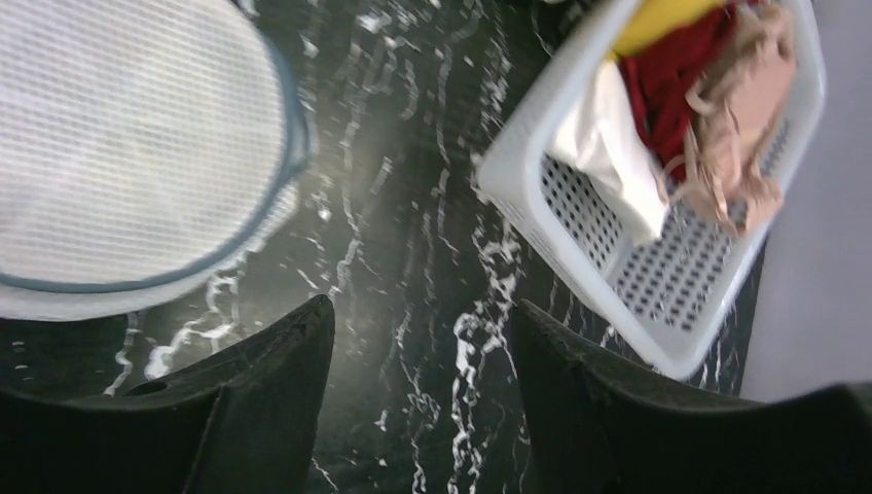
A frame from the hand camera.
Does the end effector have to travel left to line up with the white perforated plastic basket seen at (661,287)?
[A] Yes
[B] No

B

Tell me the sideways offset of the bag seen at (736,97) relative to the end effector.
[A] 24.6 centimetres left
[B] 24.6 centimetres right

B

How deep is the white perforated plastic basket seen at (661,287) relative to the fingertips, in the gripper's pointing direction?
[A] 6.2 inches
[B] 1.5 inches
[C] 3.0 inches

A

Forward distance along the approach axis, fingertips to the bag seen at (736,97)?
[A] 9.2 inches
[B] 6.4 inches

A

